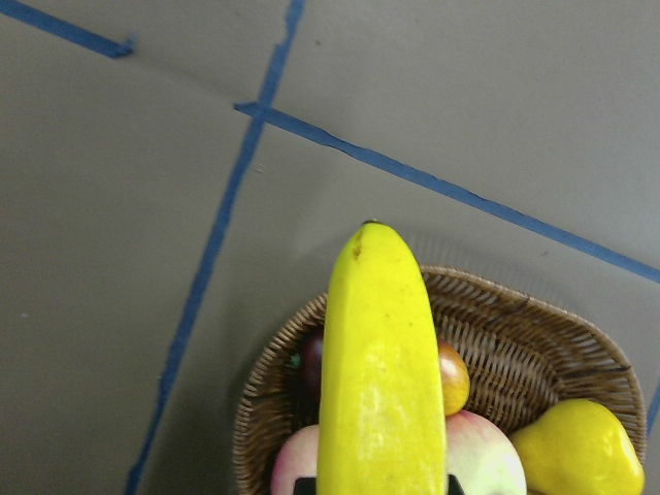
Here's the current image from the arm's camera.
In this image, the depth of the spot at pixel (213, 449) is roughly 0.33 metres.
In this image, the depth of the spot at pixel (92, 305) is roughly 0.31 metres.
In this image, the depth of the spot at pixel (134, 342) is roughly 0.32 metres.
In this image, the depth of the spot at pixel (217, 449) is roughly 0.33 metres.
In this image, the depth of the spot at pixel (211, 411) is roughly 0.33 metres.
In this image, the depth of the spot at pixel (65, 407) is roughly 0.31 metres.
